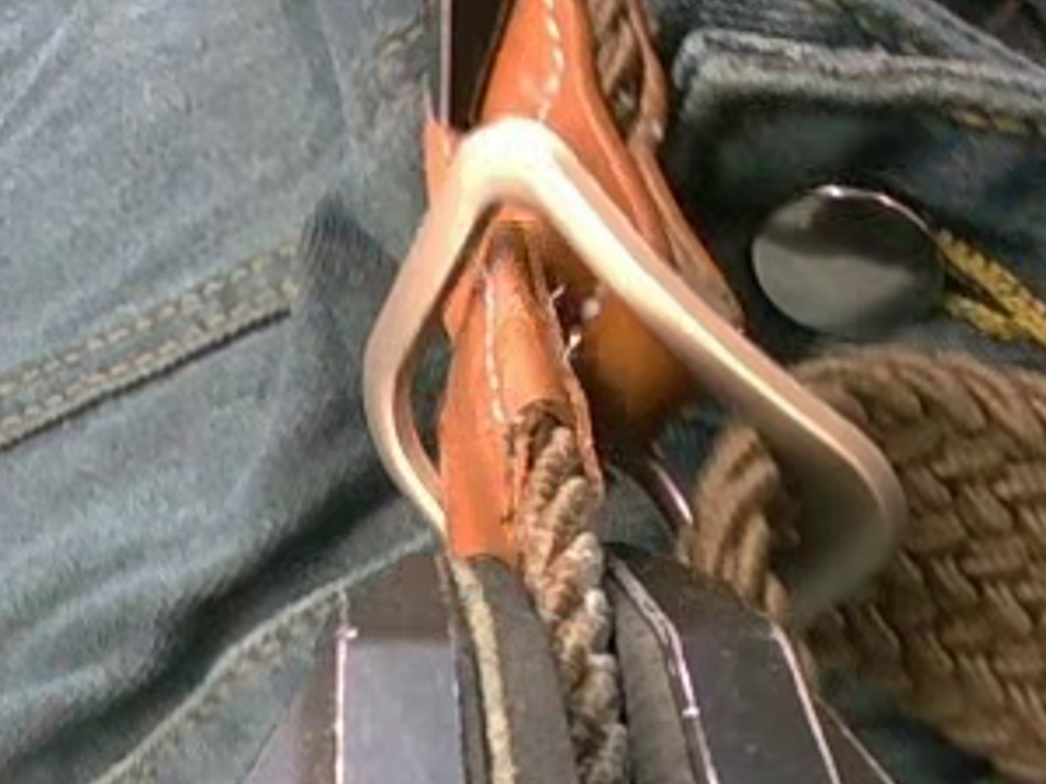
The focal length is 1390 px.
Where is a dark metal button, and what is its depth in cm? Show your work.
Location: (848, 267)
Endpoints: (753, 262), (939, 262)
Size in pixels = 939 - 753 = 186 px
Real size ≈ 1.5 cm
Depth = focal length · real size / size in pixels = 1390 · 1.5 / 186 = 11.2 cm
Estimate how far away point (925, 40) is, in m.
0.102
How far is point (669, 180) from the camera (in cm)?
10.4
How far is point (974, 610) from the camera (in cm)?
9.8
